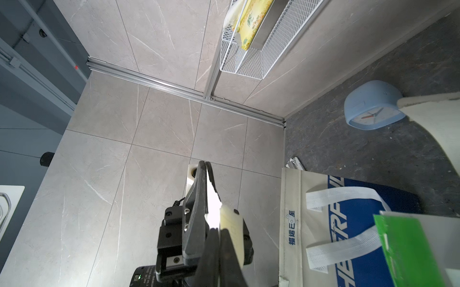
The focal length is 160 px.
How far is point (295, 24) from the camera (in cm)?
33.3
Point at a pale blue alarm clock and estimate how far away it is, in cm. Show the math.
Pixel: (371, 110)
Edge pixels: (365, 83), (380, 127)
Size in pixels = √((380 - 365)² + (127 - 83)²) = 46 px
Real size ≈ 10.5 cm
Distance from the camera = focal length · real size / size in pixels = 160 · 10.5 / 46 = 36.5 cm
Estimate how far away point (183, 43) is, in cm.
54.1
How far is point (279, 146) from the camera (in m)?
0.86
